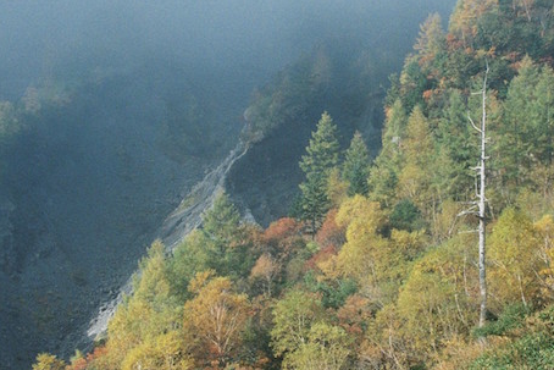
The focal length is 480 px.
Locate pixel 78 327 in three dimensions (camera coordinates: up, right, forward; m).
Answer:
(-16.95, -23.19, 61.88)

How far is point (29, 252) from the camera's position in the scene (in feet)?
232

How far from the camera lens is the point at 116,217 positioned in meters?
83.5

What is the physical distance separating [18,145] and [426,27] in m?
67.9

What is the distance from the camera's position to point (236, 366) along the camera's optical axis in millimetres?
27653

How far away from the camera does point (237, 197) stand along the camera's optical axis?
70.7m

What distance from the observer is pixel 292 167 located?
7942 cm

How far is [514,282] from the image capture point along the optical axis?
19959 mm

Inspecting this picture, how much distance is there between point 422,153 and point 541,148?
37.2ft

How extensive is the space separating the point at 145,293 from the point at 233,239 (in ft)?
31.5

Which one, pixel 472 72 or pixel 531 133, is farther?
pixel 472 72

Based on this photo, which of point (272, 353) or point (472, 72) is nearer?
point (272, 353)

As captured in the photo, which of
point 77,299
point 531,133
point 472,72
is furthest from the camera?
point 77,299

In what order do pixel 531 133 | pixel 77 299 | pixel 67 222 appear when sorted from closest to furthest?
pixel 531 133 < pixel 77 299 < pixel 67 222

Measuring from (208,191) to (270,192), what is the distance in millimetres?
9930

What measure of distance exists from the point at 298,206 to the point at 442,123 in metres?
19.8

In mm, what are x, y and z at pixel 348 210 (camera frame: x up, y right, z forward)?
(-2392, 6874, 44969)

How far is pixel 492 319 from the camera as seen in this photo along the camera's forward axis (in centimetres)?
1999

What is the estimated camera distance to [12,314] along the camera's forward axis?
2418 inches

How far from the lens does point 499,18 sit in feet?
185

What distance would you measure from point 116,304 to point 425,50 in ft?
175

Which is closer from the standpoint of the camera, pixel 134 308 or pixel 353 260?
pixel 353 260

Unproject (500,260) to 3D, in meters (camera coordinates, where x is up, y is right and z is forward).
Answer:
(-3.47, 10.27, 20.99)
